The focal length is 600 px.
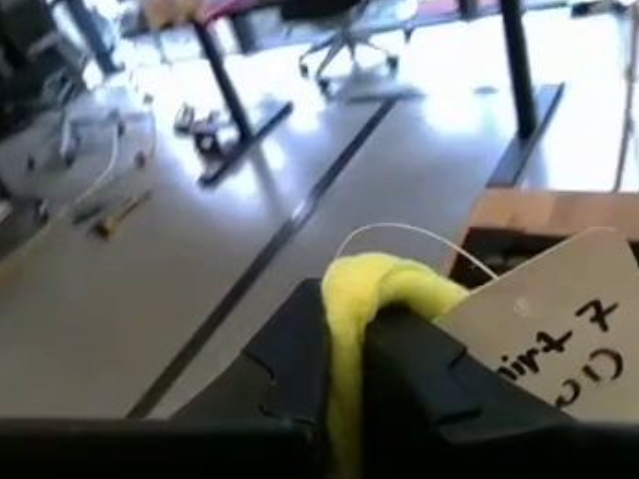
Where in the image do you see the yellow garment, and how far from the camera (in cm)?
[354,306], 9.1 cm

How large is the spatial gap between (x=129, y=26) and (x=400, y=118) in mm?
1251

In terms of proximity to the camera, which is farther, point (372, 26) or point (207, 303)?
point (372, 26)

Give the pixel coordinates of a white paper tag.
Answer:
(558, 336)

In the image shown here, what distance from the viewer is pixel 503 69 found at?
8.777 feet

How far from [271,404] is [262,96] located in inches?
132.26

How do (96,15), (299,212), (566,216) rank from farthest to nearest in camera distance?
(96,15) > (299,212) > (566,216)

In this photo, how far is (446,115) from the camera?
2524 mm

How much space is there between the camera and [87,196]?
305.4 centimetres

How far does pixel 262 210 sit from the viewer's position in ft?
7.840

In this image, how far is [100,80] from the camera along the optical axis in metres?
4.212

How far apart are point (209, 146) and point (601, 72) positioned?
1.769 meters

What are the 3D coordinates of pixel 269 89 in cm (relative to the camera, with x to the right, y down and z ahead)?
(-29.0, -85.7, 335.1)

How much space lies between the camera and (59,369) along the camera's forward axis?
198.0 centimetres

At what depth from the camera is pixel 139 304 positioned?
6.993ft

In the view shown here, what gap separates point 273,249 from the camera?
2147 mm

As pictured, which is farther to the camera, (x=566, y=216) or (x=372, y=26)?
(x=372, y=26)

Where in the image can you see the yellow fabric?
(350, 356)

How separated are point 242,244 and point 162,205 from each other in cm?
65.8

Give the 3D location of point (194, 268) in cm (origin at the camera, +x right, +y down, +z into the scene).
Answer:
(-47.6, 10.6, 221.9)
